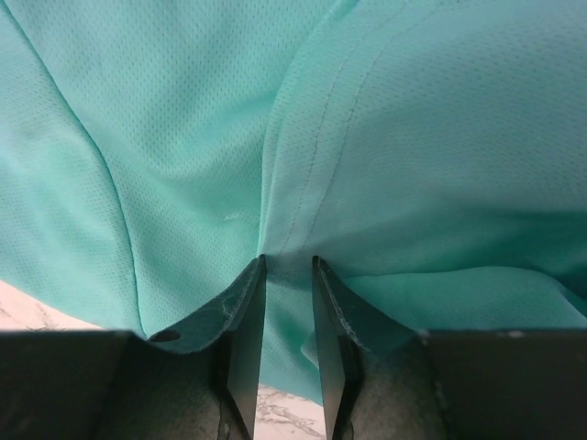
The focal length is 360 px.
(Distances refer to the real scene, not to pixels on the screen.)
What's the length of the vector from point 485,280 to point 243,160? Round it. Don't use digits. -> ten centimetres
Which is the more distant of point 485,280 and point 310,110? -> point 485,280
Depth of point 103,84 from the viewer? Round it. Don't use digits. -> eleven centimetres
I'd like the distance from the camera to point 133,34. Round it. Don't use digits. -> eleven centimetres
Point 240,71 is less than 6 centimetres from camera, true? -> nope
